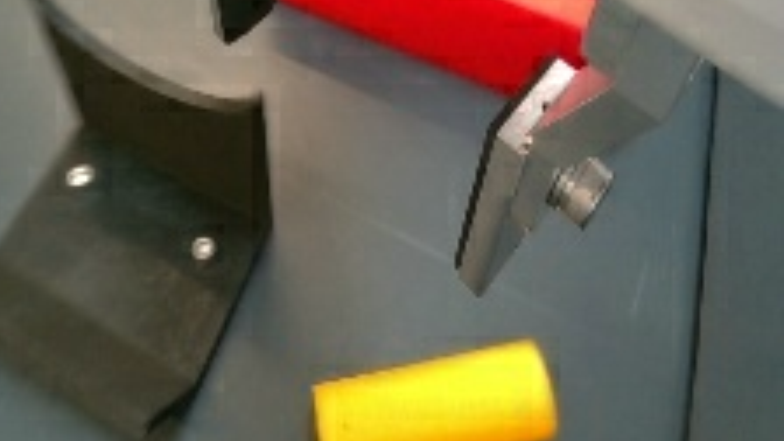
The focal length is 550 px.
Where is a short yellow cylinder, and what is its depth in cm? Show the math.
Position in the image: (470, 407)
Endpoints: (320, 439), (549, 390)
Size in the image = √((549 - 320)² + (439 - 390)²) = 234 px
Physical size ≈ 9.8 cm
Depth = focal length · physical size / size in the image = 550 · 9.8 / 234 = 23.0 cm
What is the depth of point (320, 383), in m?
0.254
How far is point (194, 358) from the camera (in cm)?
25.0
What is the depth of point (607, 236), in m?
0.291
